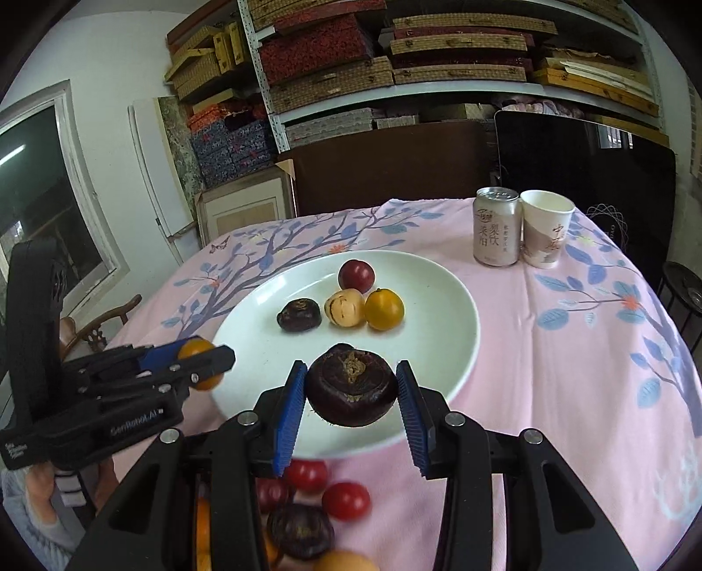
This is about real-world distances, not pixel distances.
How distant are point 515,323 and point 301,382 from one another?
0.714ft

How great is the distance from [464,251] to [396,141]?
31.37 inches

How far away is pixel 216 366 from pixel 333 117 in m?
1.16

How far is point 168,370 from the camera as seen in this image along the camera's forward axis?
0.12 m

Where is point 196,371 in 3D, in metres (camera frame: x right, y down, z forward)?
(-0.092, 0.042, 0.136)

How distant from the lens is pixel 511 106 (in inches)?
28.63

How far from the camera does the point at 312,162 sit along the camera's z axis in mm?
1061

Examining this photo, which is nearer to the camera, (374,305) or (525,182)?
(374,305)

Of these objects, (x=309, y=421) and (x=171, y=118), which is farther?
(x=171, y=118)

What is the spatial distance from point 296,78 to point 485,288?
3.640 feet

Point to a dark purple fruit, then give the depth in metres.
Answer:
(352, 392), 0.102 metres

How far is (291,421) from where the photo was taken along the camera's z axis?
86 mm

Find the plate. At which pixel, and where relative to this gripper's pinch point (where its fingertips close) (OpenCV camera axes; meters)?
(438, 352), offset (0.071, 0.008, 0.089)

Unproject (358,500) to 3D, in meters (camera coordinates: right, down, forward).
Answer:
(0.003, 0.119, 0.128)

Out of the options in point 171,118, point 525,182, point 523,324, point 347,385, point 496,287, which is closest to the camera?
point 347,385

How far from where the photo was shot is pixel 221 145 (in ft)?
3.87

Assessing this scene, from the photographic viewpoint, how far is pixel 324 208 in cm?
114.9

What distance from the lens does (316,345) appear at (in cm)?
26.3

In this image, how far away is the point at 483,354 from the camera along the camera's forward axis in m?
0.21
